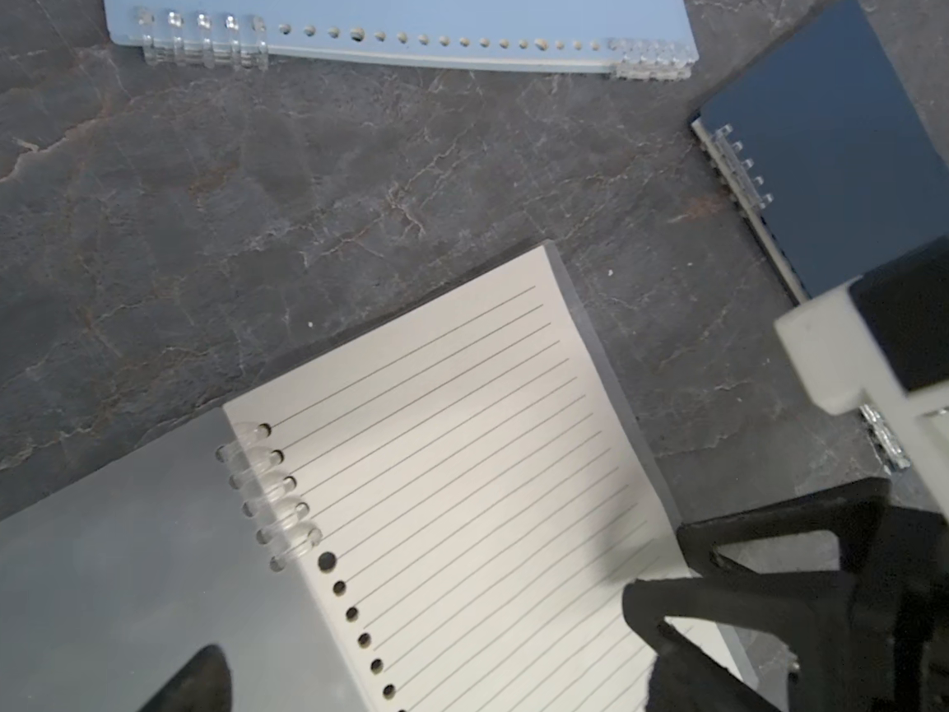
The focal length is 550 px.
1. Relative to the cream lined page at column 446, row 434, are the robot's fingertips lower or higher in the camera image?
Lower.
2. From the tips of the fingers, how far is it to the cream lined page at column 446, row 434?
About 5 inches.
